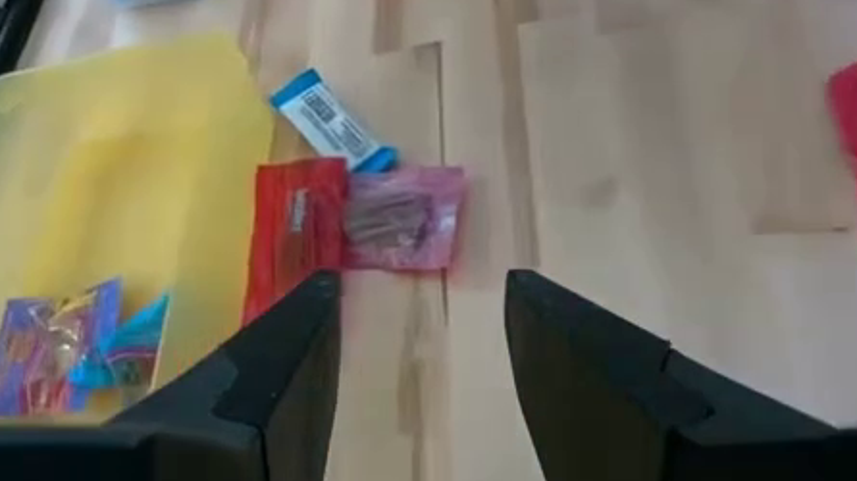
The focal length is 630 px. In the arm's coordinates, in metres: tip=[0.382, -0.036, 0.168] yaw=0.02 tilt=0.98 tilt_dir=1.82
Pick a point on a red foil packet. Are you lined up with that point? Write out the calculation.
Red foil packet: pixel (299, 189)
Spot straight below the gripper: (534, 464)
Error right in the image: about -0.099 m
Error up in the image: about 0.137 m
Image right, in the arm's axes = (cos(yaw), sin(yaw)) = (cos(0.02), sin(0.02)) = (1.000, 0.020)
Image up, in the arm's axes = (-sin(yaw), cos(yaw)) = (-0.020, 1.000)
Move = error right * image right + error up * image up = -0.099 * (1.000, 0.020) + 0.137 * (-0.020, 1.000) = (-0.102, 0.135) m
Goal = tip + move = (0.382, -0.036) + (-0.102, 0.135) = (0.280, 0.099) m
Length of the move = sqrt((-0.102)^2 + 0.135^2) = 0.169 m
Lined up (within 0.02 m)? 0.169 >= 0.02, so no
